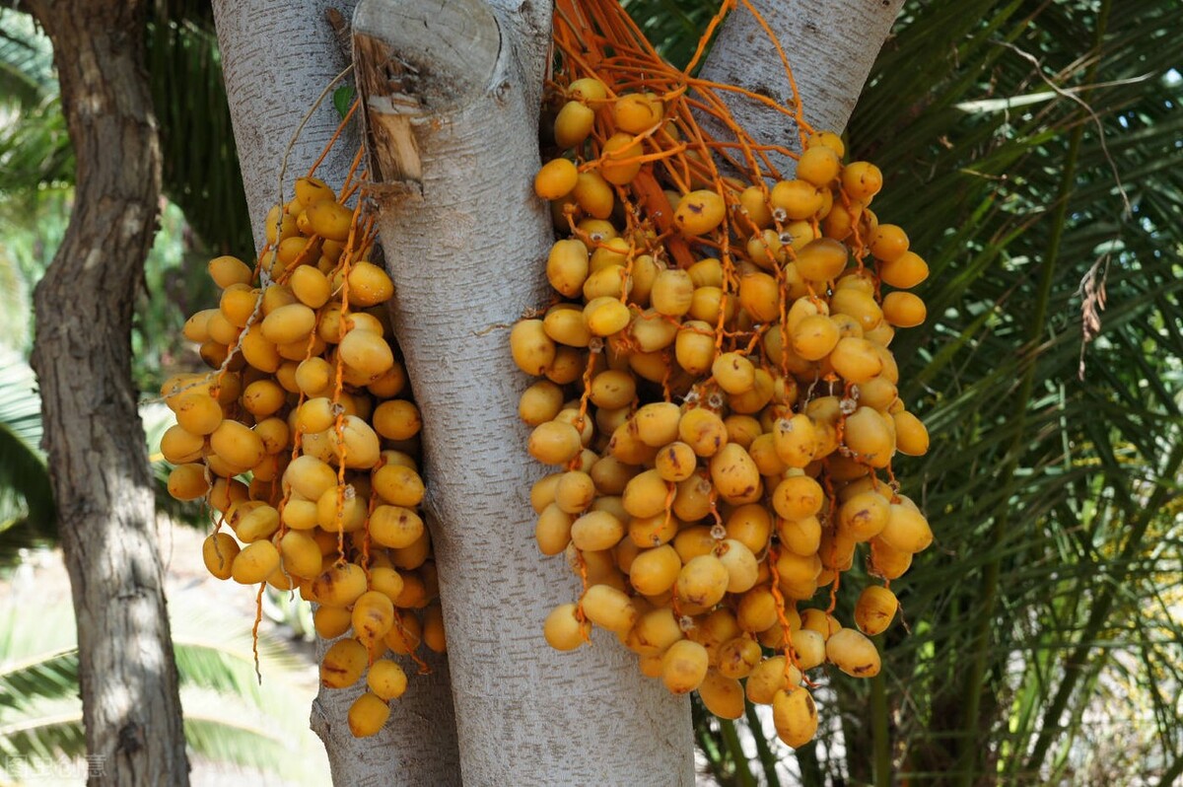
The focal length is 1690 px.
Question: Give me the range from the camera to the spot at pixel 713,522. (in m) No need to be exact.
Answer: 1.06 m

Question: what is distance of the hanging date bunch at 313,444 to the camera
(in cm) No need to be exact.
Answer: 107 cm

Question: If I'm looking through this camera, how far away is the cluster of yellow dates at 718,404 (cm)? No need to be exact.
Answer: 104 cm

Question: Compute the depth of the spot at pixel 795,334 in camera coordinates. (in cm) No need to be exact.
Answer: 103 cm

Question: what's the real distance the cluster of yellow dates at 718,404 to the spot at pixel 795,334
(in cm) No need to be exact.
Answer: 6 cm

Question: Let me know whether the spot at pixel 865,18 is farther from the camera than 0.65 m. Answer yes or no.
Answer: yes

